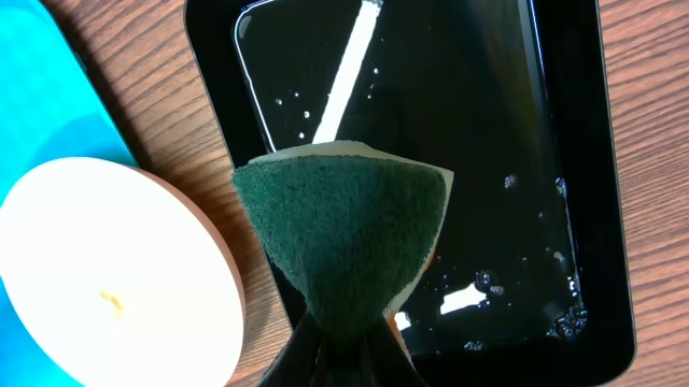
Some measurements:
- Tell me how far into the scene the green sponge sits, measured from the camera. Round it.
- about 7 centimetres
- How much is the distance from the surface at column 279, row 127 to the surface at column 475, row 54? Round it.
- about 12 centimetres
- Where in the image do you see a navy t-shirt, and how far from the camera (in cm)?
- can't see any navy t-shirt
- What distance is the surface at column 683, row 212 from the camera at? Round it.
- about 21 centimetres
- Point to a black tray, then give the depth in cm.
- column 484, row 161, 21 centimetres
